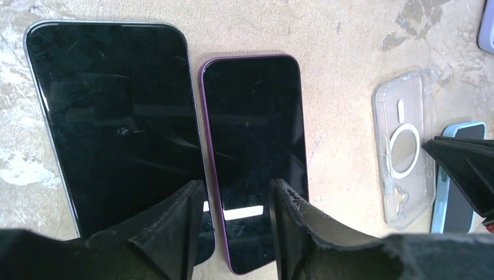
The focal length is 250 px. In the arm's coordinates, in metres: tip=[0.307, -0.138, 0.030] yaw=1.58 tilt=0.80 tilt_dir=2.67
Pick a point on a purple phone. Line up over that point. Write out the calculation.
Purple phone: pixel (249, 84)
Where the gripper would land: (229, 179)
Offset right in the image ≈ 0.013 m
Offset up in the image ≈ 0.060 m
Image right, in the arm's axes = (cos(yaw), sin(yaw)) = (cos(1.58), sin(1.58)) = (-0.009, 1.000)
Image up, in the arm's axes = (-sin(yaw), cos(yaw)) = (-1.000, -0.009)
Move = offset right × image right + offset up × image up = 0.013 × (-0.009, 1.000) + 0.060 × (-1.000, -0.009) = (-0.060, 0.012) m
Target = tip + move = (0.307, -0.138) + (-0.060, 0.012) = (0.247, -0.126) m
Distance to move = √((-0.060)² + 0.012²) = 0.061 m
Already lined up (within 0.02 m)? 0.061 ≥ 0.02, so no
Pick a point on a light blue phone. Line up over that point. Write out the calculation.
Light blue phone: pixel (453, 210)
Where the gripper would land: (229, 179)
Offset right in the image ≈ 0.285 m
Offset up in the image ≈ -0.074 m
Image right, in the arm's axes = (cos(yaw), sin(yaw)) = (cos(1.58), sin(1.58)) = (-0.009, 1.000)
Image up, in the arm's axes = (-sin(yaw), cos(yaw)) = (-1.000, -0.009)
Move = offset right × image right + offset up × image up = 0.285 × (-0.009, 1.000) + (-0.074) × (-1.000, -0.009) = (0.071, 0.286) m
Target = tip + move = (0.307, -0.138) + (0.071, 0.286) = (0.378, 0.148) m
Distance to move = √(0.071² + 0.286²) = 0.295 m
Already lined up (within 0.02 m)? 0.295 ≥ 0.02, so no
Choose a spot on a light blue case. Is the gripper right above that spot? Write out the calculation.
Light blue case: pixel (443, 196)
Where the gripper would land: (229, 179)
Offset right in the image ≈ 0.264 m
Offset up in the image ≈ -0.054 m
Image right, in the arm's axes = (cos(yaw), sin(yaw)) = (cos(1.58), sin(1.58)) = (-0.009, 1.000)
Image up, in the arm's axes = (-sin(yaw), cos(yaw)) = (-1.000, -0.009)
Move = offset right × image right + offset up × image up = 0.264 × (-0.009, 1.000) + (-0.054) × (-1.000, -0.009) = (0.052, 0.264) m
Target = tip + move = (0.307, -0.138) + (0.052, 0.264) = (0.359, 0.126) m
Distance to move = √(0.052² + 0.264²) = 0.269 m
Lined up (within 0.02 m)? 0.269 ≥ 0.02, so no
